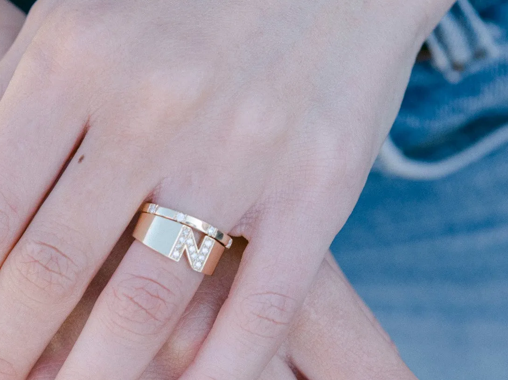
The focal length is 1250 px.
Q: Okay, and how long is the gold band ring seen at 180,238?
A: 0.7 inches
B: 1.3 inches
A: A
